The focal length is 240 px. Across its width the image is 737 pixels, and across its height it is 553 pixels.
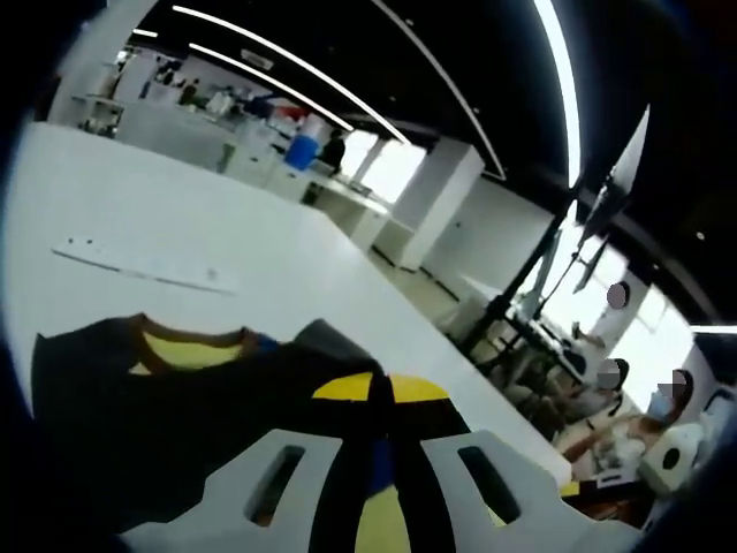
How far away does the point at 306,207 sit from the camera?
873mm

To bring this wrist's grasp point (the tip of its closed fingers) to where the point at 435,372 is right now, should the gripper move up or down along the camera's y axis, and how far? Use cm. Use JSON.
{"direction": "down", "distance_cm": 12.0}

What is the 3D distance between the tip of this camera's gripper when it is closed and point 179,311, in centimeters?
21.5

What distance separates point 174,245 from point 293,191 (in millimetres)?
2000

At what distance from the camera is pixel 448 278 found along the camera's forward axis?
448.6cm

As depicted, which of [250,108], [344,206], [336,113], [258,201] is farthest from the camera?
[336,113]

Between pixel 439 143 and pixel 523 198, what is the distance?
1.876 metres

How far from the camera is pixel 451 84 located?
224.3cm

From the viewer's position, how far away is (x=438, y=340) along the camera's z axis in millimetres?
507

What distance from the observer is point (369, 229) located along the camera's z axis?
2975mm

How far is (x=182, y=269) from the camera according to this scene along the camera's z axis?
0.236m

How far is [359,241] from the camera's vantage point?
2990mm

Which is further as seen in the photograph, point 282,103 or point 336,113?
point 336,113

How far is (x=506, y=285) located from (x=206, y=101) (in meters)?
6.894

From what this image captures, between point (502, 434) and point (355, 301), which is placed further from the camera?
point (355, 301)

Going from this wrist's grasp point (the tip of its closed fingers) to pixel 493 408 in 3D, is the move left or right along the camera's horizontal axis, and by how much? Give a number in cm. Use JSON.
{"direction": "right", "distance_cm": 21.5}

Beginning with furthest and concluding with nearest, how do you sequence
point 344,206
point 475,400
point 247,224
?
1. point 344,206
2. point 247,224
3. point 475,400

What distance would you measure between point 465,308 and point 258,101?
5765 mm

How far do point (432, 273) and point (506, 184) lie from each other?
232.9cm

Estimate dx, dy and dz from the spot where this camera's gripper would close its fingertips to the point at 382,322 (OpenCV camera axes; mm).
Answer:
(10, 40, 319)

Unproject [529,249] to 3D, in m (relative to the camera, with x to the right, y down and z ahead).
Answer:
(2.615, -0.408, 3.681)

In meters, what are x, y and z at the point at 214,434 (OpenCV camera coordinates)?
(-0.123, 0.121, 0.121)

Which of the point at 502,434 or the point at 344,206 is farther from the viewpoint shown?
the point at 344,206

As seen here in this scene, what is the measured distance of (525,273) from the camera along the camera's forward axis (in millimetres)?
622

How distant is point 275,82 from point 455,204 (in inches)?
188.23

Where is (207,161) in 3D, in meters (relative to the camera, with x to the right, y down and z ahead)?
(-0.622, -0.403, 0.661)

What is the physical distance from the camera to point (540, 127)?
2.156 m
